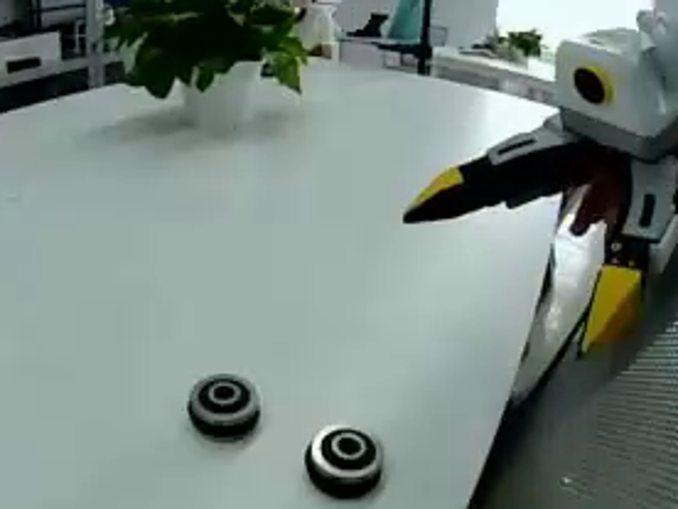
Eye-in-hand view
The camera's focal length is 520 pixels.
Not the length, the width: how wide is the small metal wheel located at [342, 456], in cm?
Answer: about 4.2 centimetres
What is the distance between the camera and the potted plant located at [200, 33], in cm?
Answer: about 76.1 centimetres
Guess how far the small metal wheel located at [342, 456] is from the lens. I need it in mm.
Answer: about 277 millimetres
